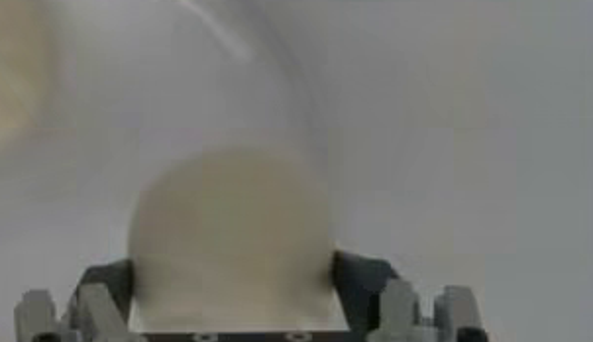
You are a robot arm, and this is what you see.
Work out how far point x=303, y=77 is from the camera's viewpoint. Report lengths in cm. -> 33.9 centimeters
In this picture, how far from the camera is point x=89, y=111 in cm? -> 28.7 centimeters
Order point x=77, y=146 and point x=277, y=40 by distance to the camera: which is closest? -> Point x=77, y=146
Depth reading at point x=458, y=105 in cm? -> 38.2 centimeters
